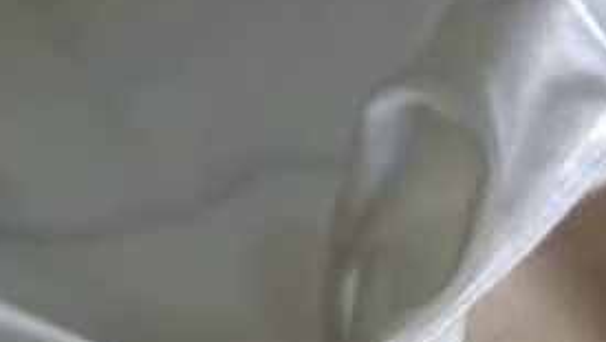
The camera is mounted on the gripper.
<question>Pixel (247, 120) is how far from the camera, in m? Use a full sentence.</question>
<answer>In camera coordinates, pixel (247, 120) has a depth of 0.231 m.</answer>
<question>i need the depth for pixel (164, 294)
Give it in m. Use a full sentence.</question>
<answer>The distance between the camera and pixel (164, 294) comes out to 0.245 m.</answer>
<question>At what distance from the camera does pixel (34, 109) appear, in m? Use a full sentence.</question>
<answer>Pixel (34, 109) sits 0.220 m from the camera.</answer>
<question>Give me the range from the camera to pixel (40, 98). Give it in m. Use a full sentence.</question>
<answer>Measured from the camera, pixel (40, 98) is 0.219 m away.</answer>
